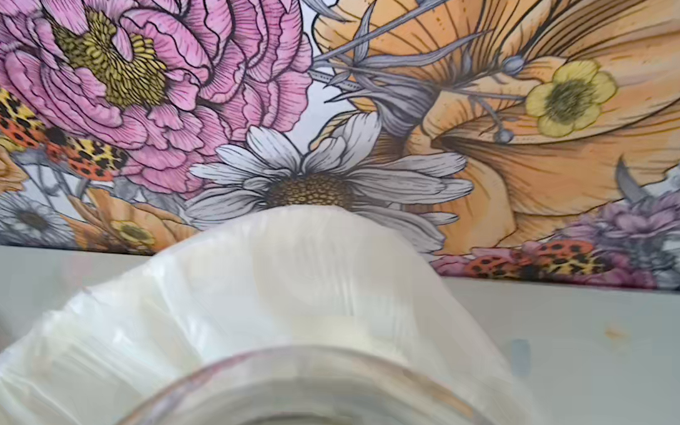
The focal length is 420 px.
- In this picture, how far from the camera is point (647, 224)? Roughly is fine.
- About 44 centimetres.
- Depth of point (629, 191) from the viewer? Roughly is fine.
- Estimated at 41 centimetres.
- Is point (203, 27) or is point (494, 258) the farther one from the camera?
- Point (494, 258), I'd say.
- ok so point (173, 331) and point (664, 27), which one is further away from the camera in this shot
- Point (664, 27) sits farther back.
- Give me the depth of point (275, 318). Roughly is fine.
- Depth: 27 centimetres.
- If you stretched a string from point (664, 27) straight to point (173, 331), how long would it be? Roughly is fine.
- I get 36 centimetres.
